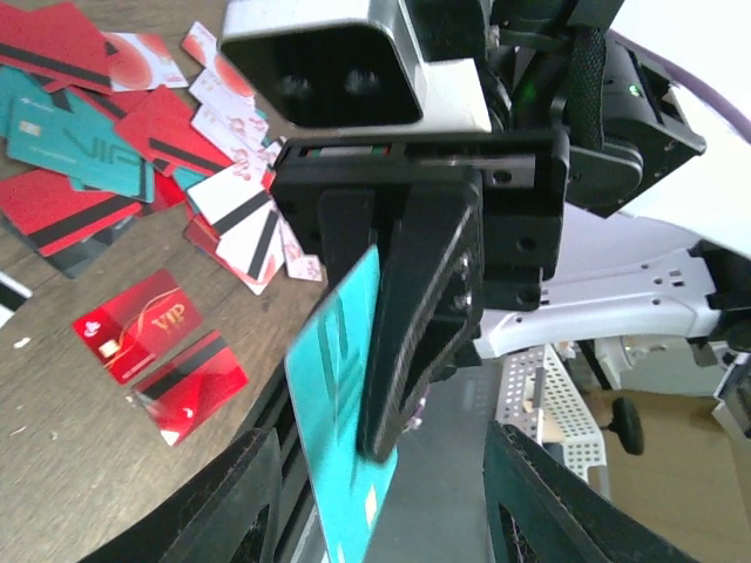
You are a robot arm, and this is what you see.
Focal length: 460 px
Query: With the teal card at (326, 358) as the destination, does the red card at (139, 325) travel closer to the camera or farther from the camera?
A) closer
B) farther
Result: A
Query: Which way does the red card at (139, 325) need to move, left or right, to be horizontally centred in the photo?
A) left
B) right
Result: B
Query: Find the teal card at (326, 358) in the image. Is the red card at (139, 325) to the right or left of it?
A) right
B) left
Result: B
